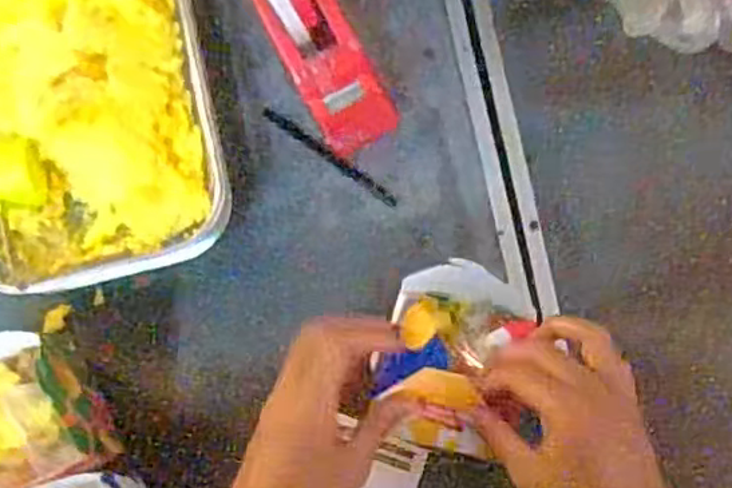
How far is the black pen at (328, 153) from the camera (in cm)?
66.0
